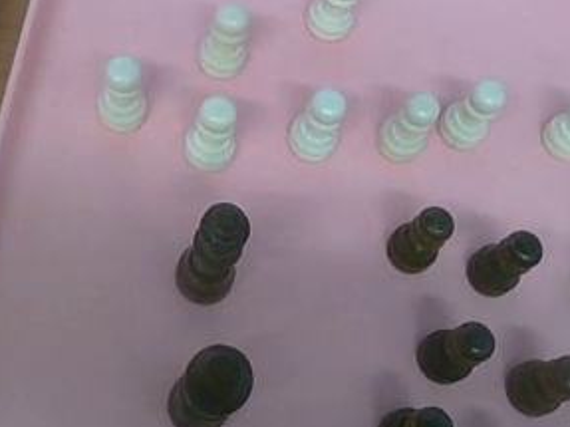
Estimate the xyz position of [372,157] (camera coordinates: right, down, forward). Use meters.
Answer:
(0.029, -0.019, 0.263)

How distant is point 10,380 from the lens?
0.21 m

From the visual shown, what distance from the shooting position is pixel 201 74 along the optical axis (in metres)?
0.26

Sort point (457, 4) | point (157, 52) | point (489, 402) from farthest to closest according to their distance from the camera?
point (457, 4), point (157, 52), point (489, 402)

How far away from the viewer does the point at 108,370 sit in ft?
0.72

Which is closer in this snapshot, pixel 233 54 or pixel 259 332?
pixel 259 332

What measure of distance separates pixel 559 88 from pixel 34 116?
0.19m

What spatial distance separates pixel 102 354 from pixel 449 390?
0.10 metres

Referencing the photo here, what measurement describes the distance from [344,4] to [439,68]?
46mm

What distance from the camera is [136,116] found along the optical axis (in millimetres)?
242

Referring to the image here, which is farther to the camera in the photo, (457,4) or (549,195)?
(457,4)

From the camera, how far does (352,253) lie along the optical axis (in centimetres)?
24.9

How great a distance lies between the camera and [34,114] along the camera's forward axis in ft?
0.79

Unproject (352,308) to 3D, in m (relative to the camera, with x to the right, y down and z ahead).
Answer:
(0.020, 0.029, 0.242)

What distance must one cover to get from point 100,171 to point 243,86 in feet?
0.19

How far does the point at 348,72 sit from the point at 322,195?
50 mm

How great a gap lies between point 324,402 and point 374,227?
5.8cm

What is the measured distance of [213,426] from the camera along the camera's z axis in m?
0.21

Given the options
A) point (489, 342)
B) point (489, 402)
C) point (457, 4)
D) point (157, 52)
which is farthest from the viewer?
point (457, 4)

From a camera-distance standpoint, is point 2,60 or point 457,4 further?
point 457,4

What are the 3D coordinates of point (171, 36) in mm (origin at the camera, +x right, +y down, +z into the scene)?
(-39, -61, 265)

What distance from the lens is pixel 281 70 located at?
0.881 feet

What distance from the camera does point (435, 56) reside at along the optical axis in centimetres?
28.5
